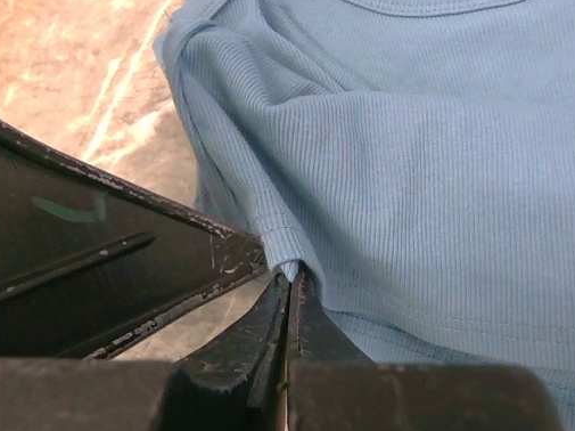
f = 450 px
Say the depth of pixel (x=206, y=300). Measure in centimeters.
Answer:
12.8 cm.
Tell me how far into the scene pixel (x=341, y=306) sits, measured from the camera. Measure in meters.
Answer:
0.175 m.
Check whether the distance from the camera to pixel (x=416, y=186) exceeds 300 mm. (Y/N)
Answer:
N.
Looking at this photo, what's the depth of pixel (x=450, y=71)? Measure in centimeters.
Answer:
18.7 cm.
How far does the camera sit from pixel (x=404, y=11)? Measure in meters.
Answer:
0.198 m.
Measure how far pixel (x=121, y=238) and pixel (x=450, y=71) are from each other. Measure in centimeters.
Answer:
14.7 cm.
